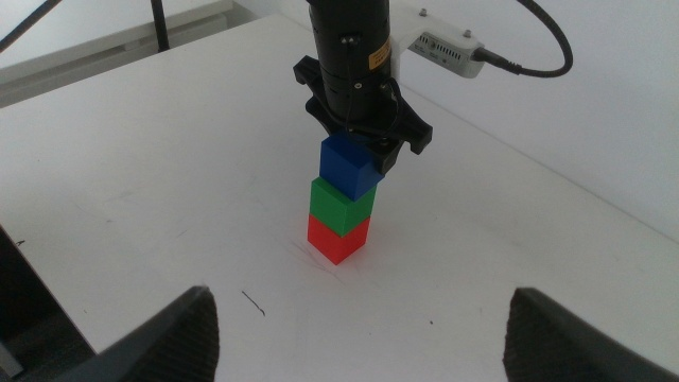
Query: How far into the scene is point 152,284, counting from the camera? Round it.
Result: 0.52 m
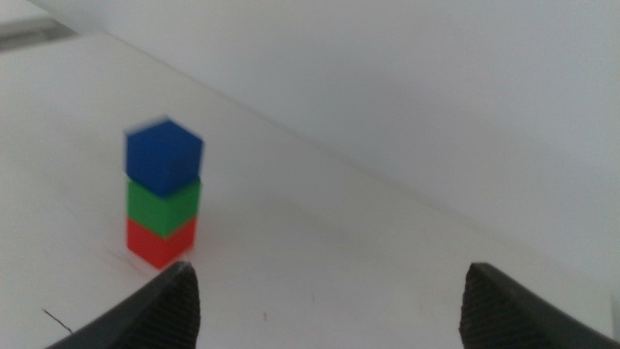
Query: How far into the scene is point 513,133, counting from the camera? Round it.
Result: 0.60 m
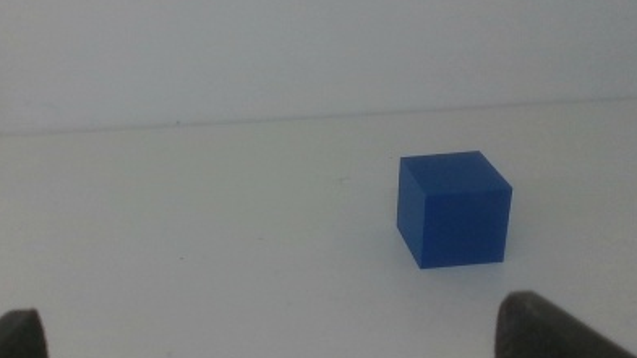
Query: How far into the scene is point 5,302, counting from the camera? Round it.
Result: 0.41 m
